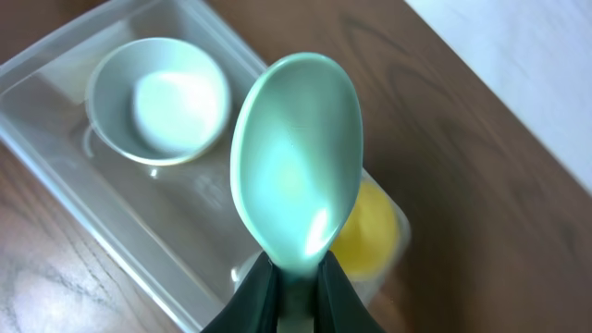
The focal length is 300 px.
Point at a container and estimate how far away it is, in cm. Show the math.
Pixel: (154, 211)
Edges: (78, 219), (254, 52)
Span in the image = √((254 − 78)² + (219 − 52)²) = 243 px
Actual span ≈ 23.9 cm
Depth = focal length × actual span ÷ span in the image = 300 × 23.9 ÷ 243 = 29.5 cm
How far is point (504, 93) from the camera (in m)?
0.425
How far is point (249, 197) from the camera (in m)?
0.079
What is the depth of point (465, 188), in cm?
39.7
